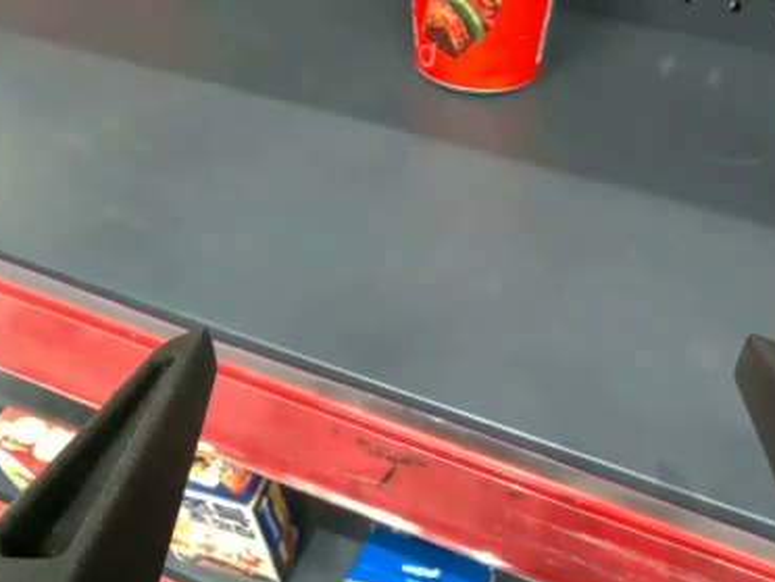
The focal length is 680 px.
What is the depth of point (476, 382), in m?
0.205
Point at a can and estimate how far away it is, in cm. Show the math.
Location: (480, 38)
Edges: (415, 46), (542, 46)
Span in pixels = 542 - 415 = 127 px
Real span: about 5.7 cm
Depth = focal length * real span / span in pixels = 680 * 5.7 / 127 = 30.5 cm
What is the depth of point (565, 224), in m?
0.252
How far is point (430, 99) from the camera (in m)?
0.300
